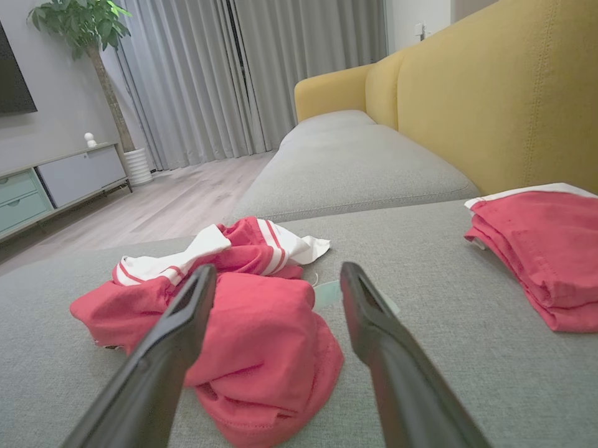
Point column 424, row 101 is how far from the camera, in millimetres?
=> 1116 millimetres, roughly.
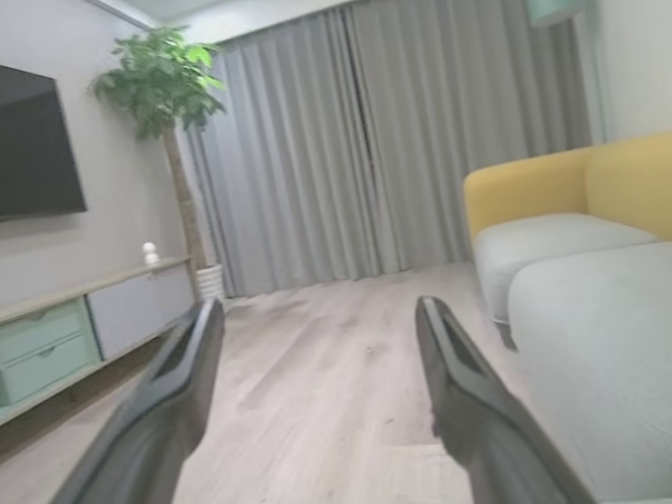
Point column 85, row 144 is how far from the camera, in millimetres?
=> 2779 millimetres, roughly.
